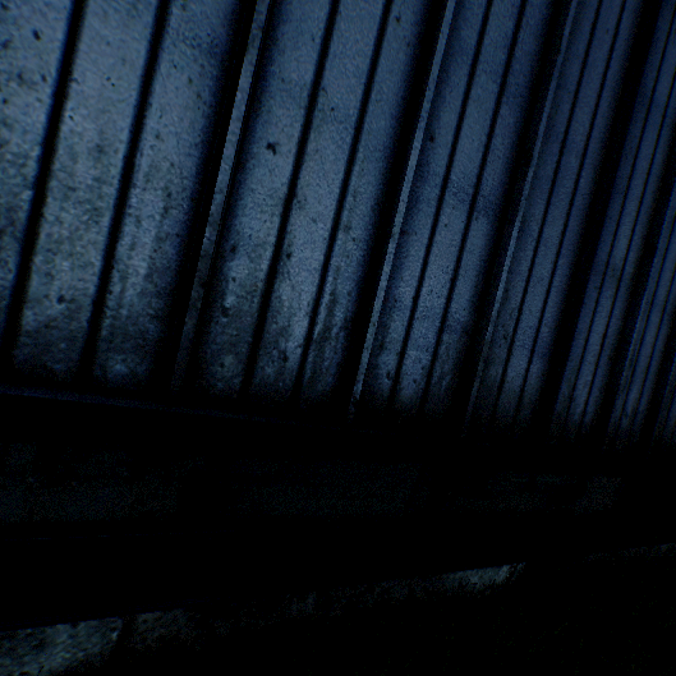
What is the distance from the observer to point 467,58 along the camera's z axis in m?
3.81

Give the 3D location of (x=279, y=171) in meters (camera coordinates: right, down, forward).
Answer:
(-0.43, -1.21, 3.08)

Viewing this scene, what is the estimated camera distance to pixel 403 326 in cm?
380

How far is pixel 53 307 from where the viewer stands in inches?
98.1

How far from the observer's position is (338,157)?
3292mm

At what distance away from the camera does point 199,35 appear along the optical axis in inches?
108

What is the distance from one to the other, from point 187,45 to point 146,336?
6.13 feet

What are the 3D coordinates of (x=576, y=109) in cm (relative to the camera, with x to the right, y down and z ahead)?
(266, -253, 464)

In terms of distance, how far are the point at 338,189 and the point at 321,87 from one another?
0.72 metres

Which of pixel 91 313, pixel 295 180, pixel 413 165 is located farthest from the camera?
pixel 413 165

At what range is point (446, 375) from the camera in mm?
4144

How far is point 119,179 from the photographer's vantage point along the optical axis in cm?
259

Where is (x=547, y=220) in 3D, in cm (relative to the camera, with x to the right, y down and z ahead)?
(236, -131, 463)

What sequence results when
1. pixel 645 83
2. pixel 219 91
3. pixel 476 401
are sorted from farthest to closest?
pixel 645 83
pixel 476 401
pixel 219 91

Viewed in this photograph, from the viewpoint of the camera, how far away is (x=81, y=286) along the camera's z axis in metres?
2.55

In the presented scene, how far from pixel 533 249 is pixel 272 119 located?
10.2ft

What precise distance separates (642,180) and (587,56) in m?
1.85

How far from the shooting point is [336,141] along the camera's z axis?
3.27 metres

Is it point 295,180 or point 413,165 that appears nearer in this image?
point 295,180

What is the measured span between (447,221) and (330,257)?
132 cm

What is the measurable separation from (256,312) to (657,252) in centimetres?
575

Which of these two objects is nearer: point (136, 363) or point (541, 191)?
point (136, 363)
